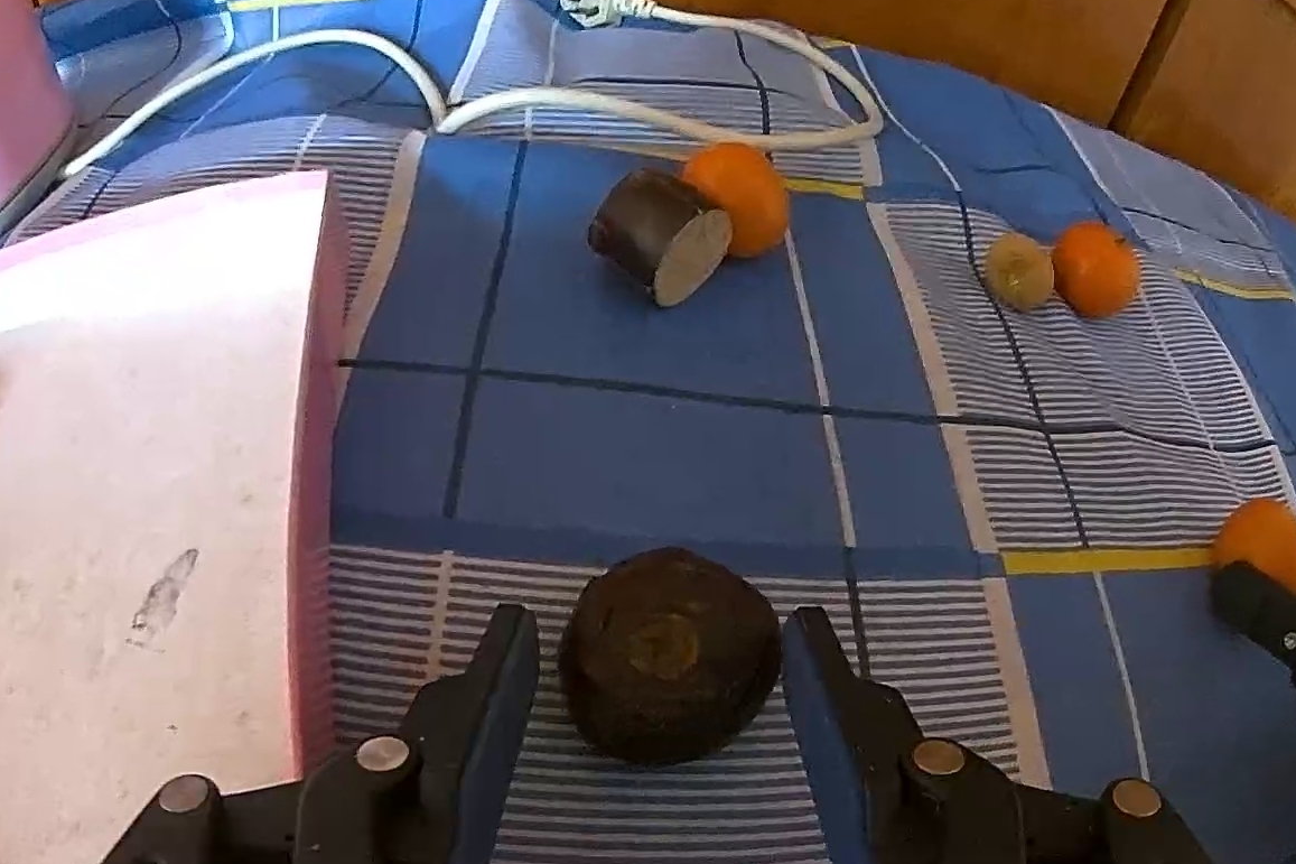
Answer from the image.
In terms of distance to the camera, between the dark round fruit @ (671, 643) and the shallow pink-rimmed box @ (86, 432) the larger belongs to the shallow pink-rimmed box.
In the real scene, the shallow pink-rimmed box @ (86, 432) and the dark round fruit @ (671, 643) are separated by 6 in, point to point.
